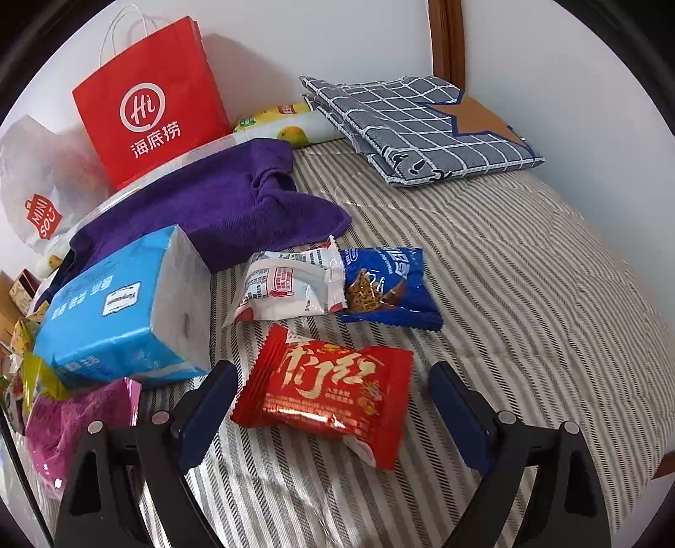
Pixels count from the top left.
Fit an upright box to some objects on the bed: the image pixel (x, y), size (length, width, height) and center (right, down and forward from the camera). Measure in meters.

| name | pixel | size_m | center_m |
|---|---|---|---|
| red snack package | [360, 397] | [0.069, 0.051, 0.024] | [-0.005, 0.051, 0.102] |
| white snack package | [275, 286] | [0.066, 0.057, 0.023] | [-0.029, 0.003, 0.152] |

